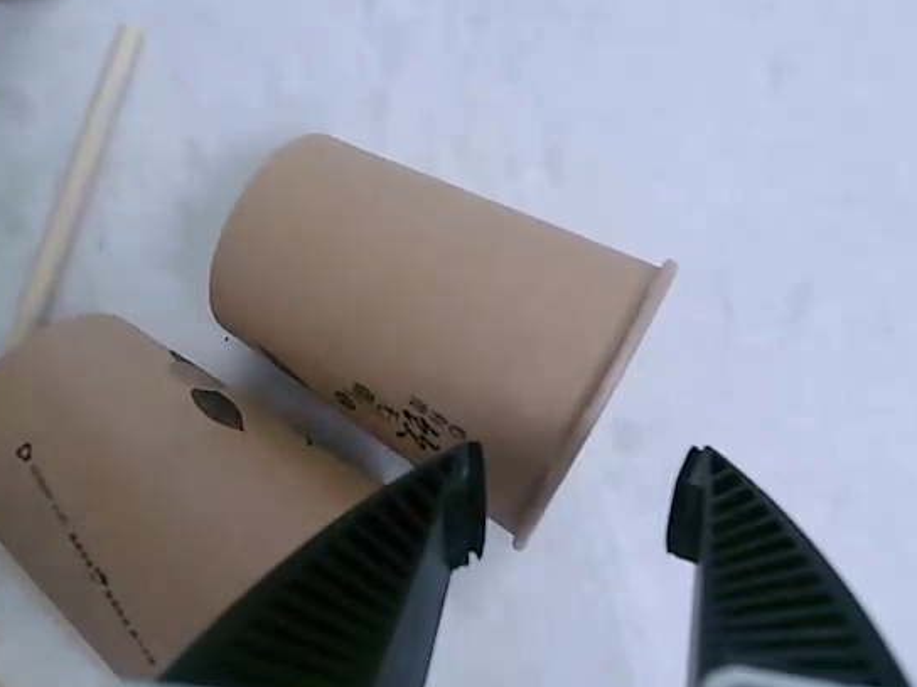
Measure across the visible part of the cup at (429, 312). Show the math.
Physical size ≈ 8.6 cm
Edges: (236, 205), (602, 408)
Apparent size = √((602 - 236)² + (408 - 205)²) = 419 px
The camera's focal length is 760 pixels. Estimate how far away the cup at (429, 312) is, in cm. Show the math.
Depth = focal length · physical size / apparent size = 760 · 8.6 / 419 = 15.6 cm
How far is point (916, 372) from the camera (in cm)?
21.1
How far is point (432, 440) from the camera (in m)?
0.155
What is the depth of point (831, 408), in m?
0.212
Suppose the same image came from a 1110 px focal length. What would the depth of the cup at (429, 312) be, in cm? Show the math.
Depth = focal length · physical size / apparent size = 1110 · 8.6 / 419 = 22.8 cm
